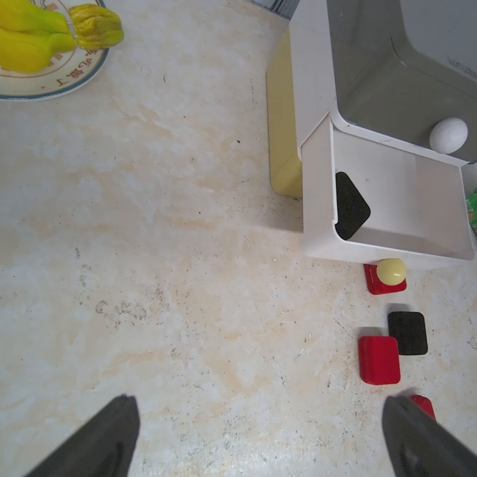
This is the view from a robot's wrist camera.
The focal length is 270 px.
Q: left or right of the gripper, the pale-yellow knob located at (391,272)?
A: right
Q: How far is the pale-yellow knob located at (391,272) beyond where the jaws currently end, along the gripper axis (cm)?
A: 19.6
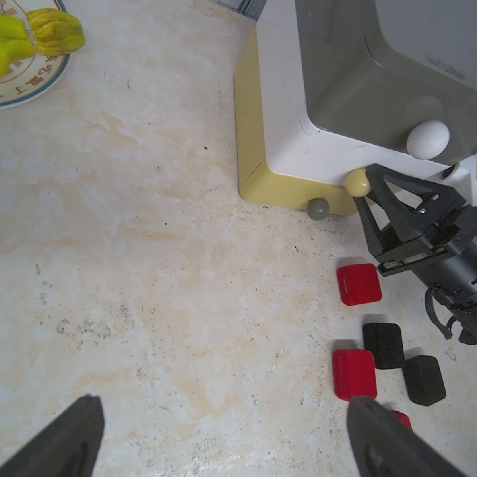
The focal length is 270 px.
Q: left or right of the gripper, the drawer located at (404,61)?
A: right
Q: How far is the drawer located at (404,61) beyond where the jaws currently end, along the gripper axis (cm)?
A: 14.5
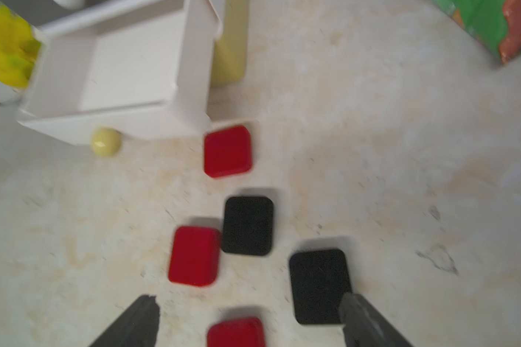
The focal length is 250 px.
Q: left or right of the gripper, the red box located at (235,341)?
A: left
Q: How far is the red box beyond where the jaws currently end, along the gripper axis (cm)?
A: 6.8
